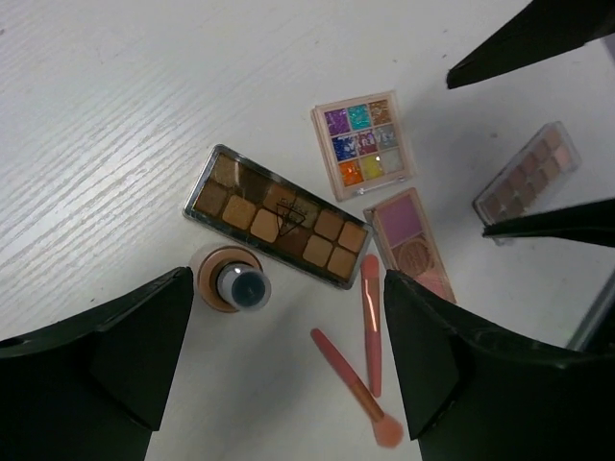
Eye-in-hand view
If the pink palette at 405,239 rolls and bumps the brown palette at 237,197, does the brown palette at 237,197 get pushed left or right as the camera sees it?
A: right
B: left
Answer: B
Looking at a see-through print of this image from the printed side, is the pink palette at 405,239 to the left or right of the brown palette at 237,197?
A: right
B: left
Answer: A
